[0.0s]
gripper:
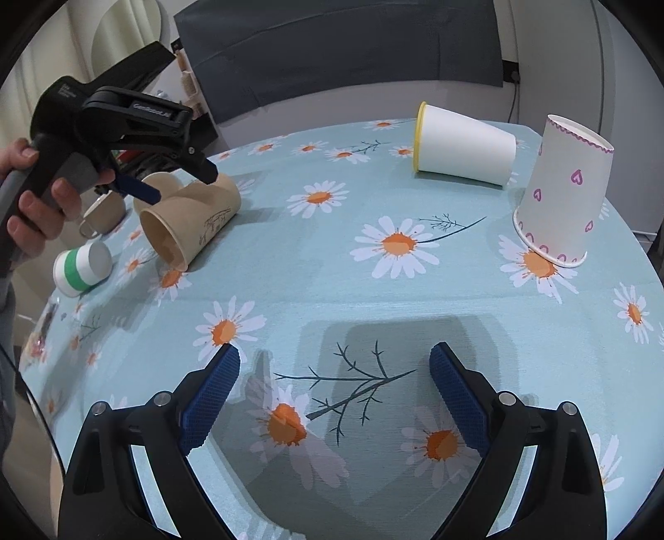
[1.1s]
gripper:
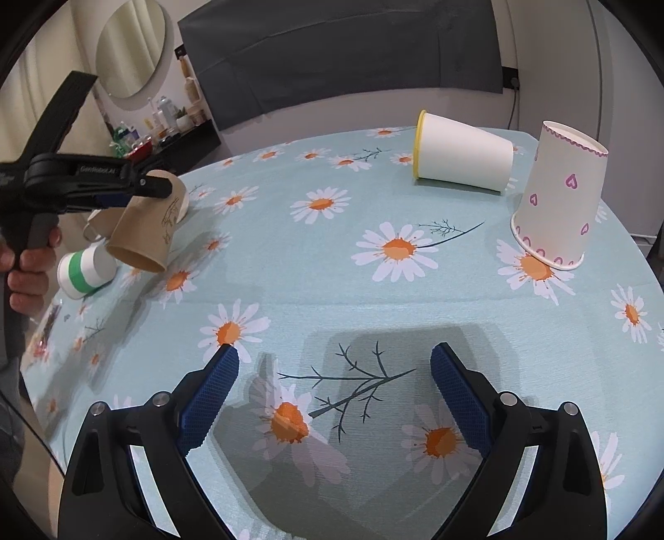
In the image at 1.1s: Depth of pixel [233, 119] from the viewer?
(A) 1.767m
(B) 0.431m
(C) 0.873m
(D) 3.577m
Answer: (C) 0.873m
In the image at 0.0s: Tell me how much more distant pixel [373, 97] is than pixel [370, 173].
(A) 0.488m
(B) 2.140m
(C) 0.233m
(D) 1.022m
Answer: (A) 0.488m
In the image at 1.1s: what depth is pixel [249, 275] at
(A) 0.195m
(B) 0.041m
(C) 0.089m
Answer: (A) 0.195m
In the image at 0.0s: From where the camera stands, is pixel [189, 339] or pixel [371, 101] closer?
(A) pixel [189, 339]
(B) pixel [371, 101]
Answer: (A) pixel [189, 339]
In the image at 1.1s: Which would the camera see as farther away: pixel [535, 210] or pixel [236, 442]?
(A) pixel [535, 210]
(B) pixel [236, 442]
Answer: (A) pixel [535, 210]
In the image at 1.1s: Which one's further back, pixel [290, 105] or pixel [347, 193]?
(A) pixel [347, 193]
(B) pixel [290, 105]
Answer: (B) pixel [290, 105]
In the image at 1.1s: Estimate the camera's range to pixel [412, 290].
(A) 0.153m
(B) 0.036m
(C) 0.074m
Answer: (A) 0.153m
